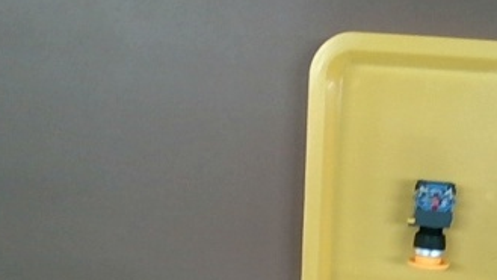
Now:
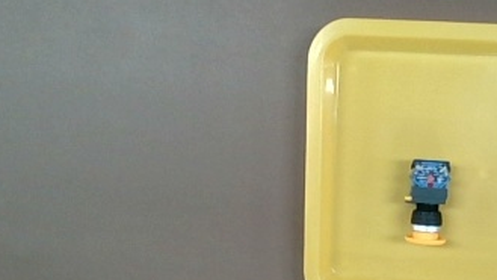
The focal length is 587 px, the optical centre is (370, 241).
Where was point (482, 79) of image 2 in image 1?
[492, 97]
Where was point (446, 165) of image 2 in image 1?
[451, 187]
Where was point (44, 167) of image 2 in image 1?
[34, 178]
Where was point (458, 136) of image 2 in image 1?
[465, 157]
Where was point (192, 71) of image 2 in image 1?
[188, 82]
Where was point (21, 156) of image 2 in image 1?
[10, 166]
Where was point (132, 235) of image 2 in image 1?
[124, 250]
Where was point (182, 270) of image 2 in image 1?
out of view
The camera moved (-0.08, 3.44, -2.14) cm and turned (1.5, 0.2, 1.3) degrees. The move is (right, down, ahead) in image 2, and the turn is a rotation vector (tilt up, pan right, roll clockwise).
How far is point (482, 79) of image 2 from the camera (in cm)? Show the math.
Match in image 1: (492, 97)
Lens distortion: small
With the camera's turn undone = (492, 97) rotated by (-1.5, -0.2, -1.3) degrees = (486, 111)
Parallax in y = 111 - 79 = 32 px
Pixels from centre = 111 - 241 = -130 px
Depth = (focal length · move down - pixels from centre · move ahead) / parallax = (587 · 3.44 - (-130) · (-2.14)) / 32 = (2019.28 - 278.2) / 32 = 1741.08 / 32 = 54.4 cm
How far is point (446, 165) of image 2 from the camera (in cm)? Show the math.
Match in image 1: (451, 187)
Lens distortion: small
With the camera's turn undone = (451, 187) rotated by (-1.5, -0.2, -1.3) degrees = (448, 201)
Parallax in y = 201 - 165 = 36 px
Pixels from centre = 201 - 241 = -40 px
Depth = (focal length · move down - pixels from centre · move ahead) / parallax = (587 · 3.44 - (-40) · (-2.14)) / 36 = (2019.28 - 85.6) / 36 = 1933.68 / 36 = 53.7 cm
